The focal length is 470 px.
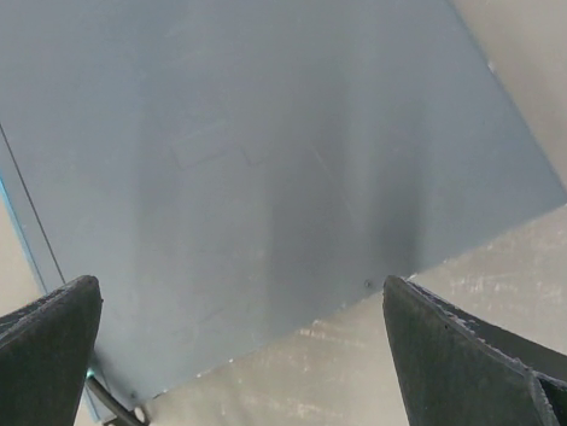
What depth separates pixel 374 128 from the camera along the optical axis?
9.79 inches

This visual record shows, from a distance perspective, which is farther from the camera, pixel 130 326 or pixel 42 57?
pixel 42 57

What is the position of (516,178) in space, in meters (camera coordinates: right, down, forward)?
(0.112, -0.017, 0.233)

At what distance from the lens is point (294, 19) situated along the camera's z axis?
261 millimetres

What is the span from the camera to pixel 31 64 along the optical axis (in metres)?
0.299

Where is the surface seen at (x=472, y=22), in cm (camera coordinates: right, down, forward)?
(10.9, -11.0, 28.0)

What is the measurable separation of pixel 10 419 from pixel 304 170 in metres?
0.191

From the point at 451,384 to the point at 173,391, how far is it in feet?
0.835

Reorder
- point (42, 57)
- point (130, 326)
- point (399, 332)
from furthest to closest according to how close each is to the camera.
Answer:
point (42, 57), point (130, 326), point (399, 332)

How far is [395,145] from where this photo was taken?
0.246 m

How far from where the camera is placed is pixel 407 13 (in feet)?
0.812

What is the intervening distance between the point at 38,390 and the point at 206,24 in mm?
227

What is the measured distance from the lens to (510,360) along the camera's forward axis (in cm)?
8.5

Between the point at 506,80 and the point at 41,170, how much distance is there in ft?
0.937

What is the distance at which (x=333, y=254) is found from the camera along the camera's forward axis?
251 mm

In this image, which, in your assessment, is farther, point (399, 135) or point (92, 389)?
point (92, 389)

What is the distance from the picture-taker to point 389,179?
0.807 feet

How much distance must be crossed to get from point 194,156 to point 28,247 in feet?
0.425

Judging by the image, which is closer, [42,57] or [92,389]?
[92,389]

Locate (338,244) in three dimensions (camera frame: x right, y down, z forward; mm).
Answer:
(28, 17, 250)

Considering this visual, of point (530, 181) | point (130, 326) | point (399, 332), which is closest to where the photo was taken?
point (399, 332)

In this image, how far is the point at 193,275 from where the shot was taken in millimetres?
268

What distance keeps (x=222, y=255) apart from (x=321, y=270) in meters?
0.056
